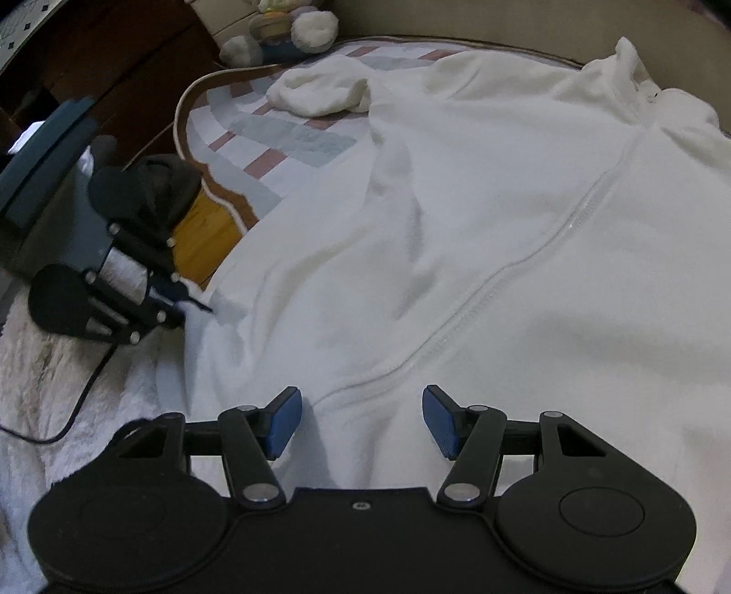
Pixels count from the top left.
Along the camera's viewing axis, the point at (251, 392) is 19.8 cm out.
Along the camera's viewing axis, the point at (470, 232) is 22.6 cm out.
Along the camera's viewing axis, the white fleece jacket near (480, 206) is 23.5 cm out.
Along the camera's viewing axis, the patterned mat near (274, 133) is 47.7 cm out.
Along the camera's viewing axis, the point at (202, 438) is 8.5 cm out.
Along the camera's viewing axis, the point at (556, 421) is 8.1 cm out.
